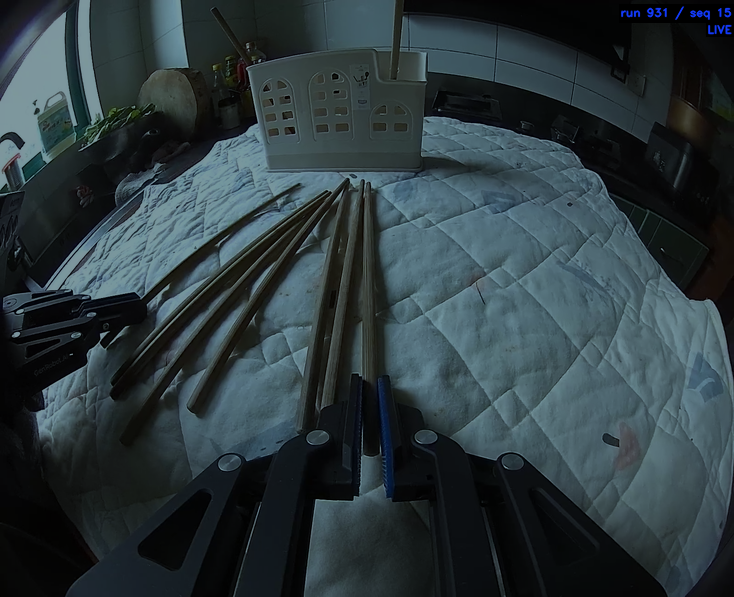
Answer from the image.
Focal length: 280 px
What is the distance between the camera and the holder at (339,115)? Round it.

24cm

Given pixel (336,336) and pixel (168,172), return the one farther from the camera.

Pixel (168,172)

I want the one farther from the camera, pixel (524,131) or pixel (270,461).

Pixel (524,131)

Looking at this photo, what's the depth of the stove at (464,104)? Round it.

62cm

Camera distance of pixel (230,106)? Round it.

62cm

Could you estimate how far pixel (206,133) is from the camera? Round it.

64cm

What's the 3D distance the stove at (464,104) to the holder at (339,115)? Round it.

64cm

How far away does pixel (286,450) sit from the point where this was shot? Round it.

7cm

